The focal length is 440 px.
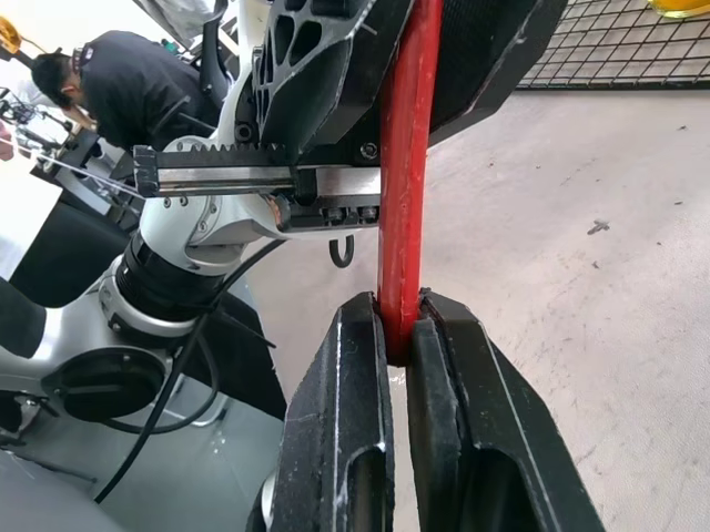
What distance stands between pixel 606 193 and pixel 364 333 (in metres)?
0.176

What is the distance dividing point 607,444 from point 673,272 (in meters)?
0.071

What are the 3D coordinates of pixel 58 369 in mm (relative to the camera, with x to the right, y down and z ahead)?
(-163, 59, 236)

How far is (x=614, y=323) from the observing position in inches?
6.66

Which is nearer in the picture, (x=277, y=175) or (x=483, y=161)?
(x=277, y=175)

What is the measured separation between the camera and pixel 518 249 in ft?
0.703

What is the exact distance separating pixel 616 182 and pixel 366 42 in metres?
0.180

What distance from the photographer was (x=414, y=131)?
70mm

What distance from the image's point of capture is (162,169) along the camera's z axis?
0.338ft

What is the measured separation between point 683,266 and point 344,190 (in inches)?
5.42

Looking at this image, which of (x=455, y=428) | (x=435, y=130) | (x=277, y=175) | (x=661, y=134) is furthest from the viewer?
(x=661, y=134)

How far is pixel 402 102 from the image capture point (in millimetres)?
69

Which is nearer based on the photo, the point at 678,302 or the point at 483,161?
the point at 678,302

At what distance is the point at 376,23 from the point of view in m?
0.063

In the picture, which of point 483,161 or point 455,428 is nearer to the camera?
point 455,428

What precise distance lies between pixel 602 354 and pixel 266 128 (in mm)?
149

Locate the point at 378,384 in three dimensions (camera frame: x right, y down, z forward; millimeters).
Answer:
(4, 18, 65)

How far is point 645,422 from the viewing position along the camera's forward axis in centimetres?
14.6

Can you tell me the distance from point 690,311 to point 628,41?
0.515 ft

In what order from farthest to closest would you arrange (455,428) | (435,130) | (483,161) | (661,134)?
(483,161) → (661,134) → (435,130) → (455,428)

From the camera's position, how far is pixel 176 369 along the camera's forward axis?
0.908 feet

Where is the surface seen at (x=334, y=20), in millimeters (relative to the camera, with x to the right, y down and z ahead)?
(-3, -38, 67)

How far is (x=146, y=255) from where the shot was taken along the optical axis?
243mm
